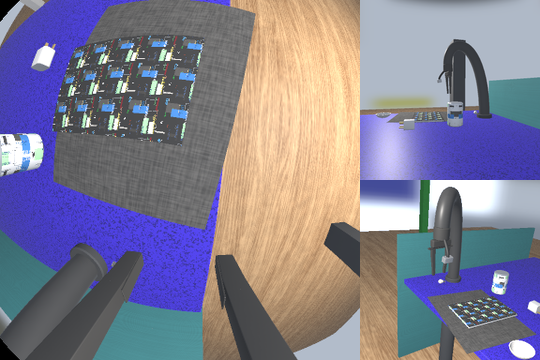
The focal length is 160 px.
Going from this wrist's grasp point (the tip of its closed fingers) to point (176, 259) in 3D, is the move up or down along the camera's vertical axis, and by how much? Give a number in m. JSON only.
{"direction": "down", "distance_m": 0.083}

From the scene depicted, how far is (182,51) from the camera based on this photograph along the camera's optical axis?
0.17 meters

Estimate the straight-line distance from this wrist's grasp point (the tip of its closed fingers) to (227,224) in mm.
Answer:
834

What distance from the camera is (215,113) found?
0.19m

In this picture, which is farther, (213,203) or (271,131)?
(271,131)

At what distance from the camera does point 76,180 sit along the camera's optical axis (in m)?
0.24

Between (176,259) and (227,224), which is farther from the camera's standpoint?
(227,224)

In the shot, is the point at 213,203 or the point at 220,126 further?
the point at 213,203

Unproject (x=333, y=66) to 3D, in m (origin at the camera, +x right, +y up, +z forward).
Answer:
(1.087, 0.852, 0.526)

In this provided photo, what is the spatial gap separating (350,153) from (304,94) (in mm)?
580

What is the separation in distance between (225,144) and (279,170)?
0.74m

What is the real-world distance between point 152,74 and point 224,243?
924 mm

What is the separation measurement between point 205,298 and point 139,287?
1.06 m

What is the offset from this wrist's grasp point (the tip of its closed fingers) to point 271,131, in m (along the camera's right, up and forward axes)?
(0.488, 0.313, 0.631)

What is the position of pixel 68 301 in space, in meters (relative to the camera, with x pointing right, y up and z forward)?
(-0.179, -0.182, 0.148)

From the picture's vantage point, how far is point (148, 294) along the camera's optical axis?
0.27 m

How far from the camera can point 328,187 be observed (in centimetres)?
71.7

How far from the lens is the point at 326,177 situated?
0.71 metres

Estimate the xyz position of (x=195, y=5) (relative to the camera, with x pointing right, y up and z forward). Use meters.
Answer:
(0.013, 0.303, 0.152)

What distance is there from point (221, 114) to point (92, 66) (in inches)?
8.95

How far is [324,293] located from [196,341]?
76.58 inches

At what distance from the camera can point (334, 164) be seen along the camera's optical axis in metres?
0.68

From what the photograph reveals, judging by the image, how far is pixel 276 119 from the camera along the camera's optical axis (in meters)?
0.70

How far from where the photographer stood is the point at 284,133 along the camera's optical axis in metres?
0.71
